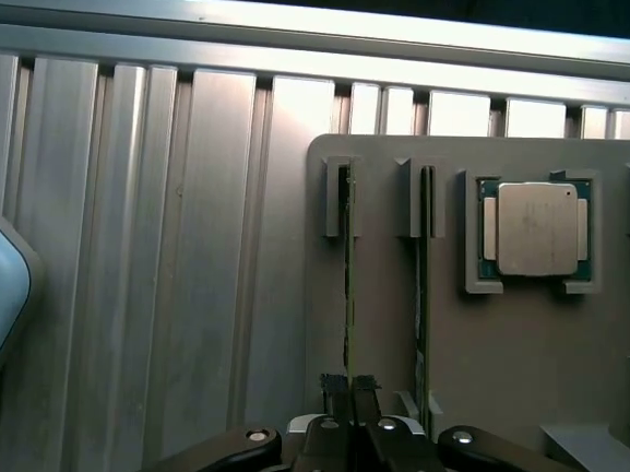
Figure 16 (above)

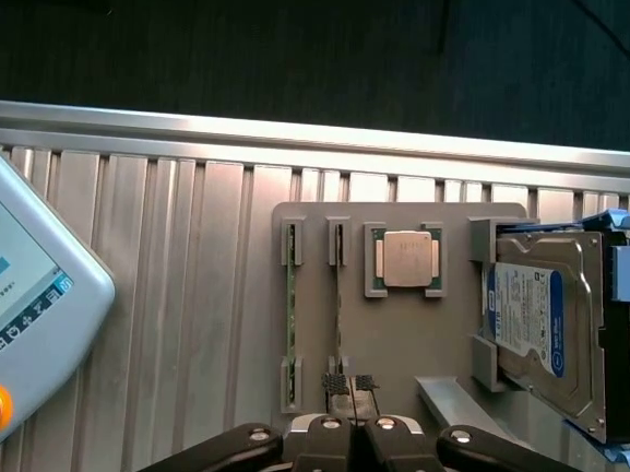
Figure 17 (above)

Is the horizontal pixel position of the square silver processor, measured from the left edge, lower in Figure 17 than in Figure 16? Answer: yes
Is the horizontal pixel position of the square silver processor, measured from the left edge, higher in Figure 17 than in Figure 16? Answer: no
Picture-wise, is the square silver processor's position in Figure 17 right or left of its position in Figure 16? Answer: left
